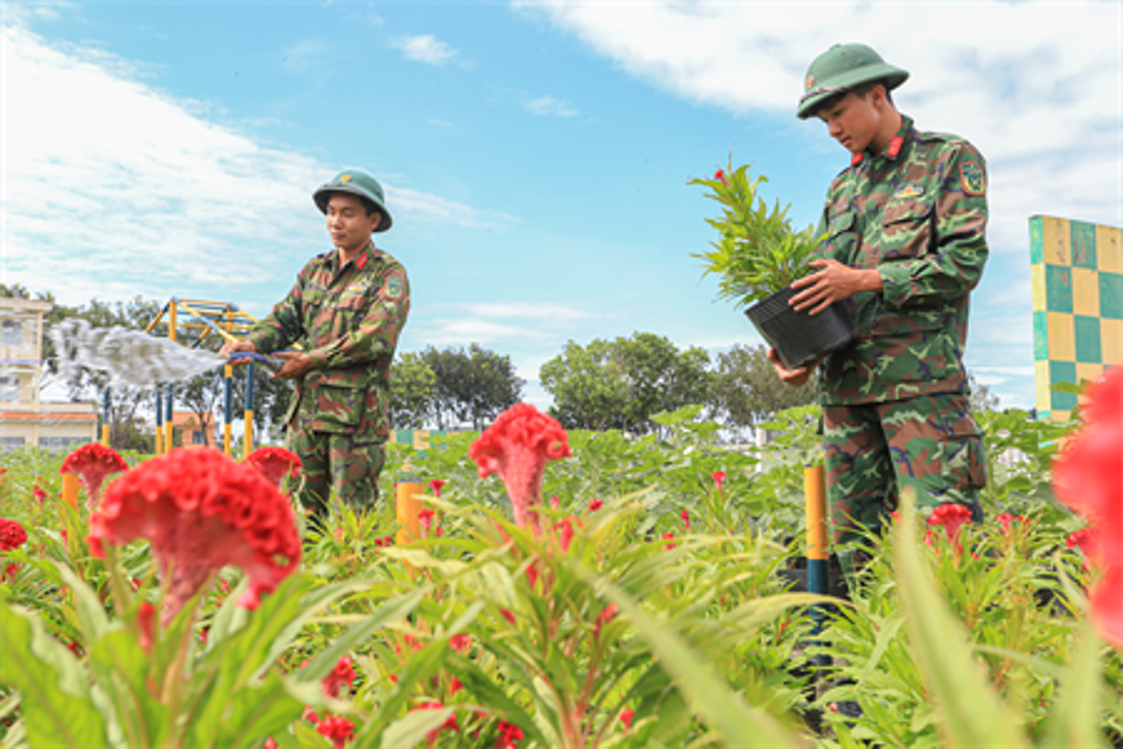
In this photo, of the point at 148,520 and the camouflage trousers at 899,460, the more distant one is the camouflage trousers at 899,460.
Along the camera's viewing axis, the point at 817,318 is 2.18m out.
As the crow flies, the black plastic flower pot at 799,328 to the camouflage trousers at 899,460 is 0.43m.
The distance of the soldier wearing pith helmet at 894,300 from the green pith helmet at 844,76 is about 0.60m.
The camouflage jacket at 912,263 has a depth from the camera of 2.17m.
